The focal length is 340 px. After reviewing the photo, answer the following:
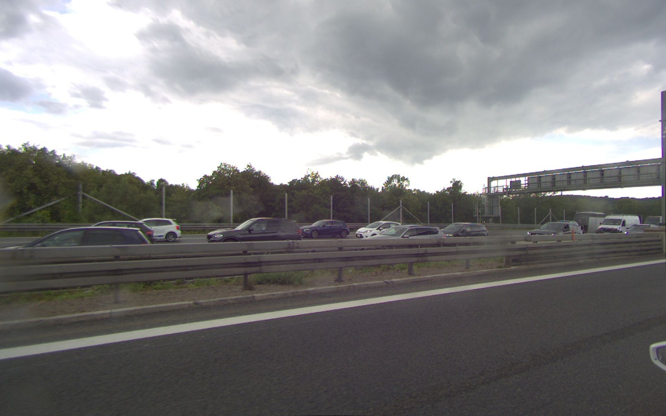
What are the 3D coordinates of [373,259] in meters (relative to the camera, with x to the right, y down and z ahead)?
(0.81, 0.99, 7.29)

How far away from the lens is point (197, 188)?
64.4 m

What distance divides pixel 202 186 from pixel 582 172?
59.7 metres

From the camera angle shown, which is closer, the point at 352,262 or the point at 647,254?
the point at 352,262

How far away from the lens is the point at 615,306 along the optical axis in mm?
5709

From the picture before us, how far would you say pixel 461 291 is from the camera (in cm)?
696

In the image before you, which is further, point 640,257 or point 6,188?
point 6,188

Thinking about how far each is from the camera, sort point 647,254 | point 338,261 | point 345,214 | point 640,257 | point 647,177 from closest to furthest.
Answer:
point 338,261 < point 640,257 < point 647,254 < point 647,177 < point 345,214

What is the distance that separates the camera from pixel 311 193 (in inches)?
2695

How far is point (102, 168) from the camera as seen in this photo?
60578mm

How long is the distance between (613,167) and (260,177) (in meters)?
62.3

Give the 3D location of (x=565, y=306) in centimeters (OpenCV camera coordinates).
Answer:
(378, 153, 563)

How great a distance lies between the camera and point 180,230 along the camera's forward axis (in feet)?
72.1

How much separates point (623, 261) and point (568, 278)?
5.23m

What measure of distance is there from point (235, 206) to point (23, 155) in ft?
107

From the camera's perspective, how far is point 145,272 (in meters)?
5.21

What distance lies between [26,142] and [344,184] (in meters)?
55.1

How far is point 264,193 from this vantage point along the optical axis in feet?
249

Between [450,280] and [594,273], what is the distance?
4518 mm

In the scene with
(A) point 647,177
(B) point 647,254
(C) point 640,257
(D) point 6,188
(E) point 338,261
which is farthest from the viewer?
(D) point 6,188

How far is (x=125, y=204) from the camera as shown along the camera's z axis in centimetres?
3804

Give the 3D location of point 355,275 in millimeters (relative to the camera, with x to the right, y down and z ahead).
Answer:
(455, 1420, 7752)

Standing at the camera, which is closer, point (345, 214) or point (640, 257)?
point (640, 257)
